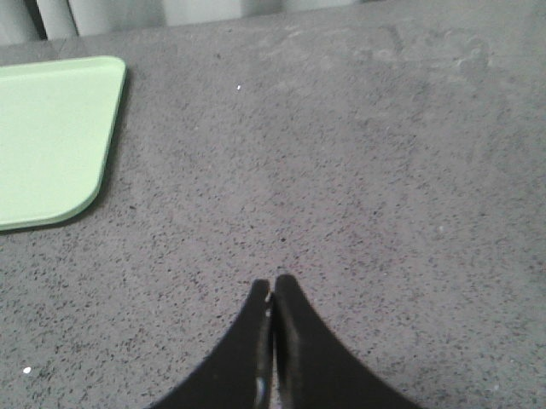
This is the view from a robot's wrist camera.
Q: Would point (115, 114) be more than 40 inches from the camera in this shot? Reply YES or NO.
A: NO
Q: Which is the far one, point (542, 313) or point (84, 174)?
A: Point (84, 174)
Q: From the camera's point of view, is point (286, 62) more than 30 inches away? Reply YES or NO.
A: NO
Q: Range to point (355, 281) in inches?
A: 10.9 inches
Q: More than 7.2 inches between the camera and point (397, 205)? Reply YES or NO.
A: YES
